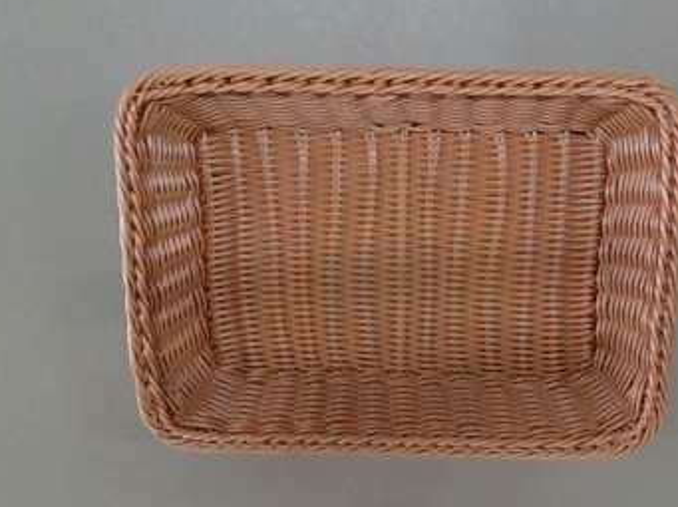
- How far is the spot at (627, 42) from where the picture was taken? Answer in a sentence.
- Relative to the camera, the spot at (627, 42) sits at a depth of 49.4 centimeters.
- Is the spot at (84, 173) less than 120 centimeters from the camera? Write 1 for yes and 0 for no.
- 1
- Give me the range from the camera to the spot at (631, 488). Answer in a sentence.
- From the lens, the spot at (631, 488) is about 55.5 centimeters away.
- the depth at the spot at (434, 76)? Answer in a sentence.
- The z-distance from the camera to the spot at (434, 76) is 44.8 centimeters.
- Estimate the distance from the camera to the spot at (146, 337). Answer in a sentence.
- The distance from the camera to the spot at (146, 337) is 50.0 centimeters.
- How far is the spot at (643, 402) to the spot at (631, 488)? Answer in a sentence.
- In the real scene, the spot at (643, 402) and the spot at (631, 488) are separated by 11.3 centimeters, point to point.
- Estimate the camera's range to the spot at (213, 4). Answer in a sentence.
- The spot at (213, 4) has a depth from the camera of 51.3 centimeters.
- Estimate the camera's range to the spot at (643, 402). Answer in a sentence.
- The estimated depth of the spot at (643, 402) from the camera is 47.7 centimeters.
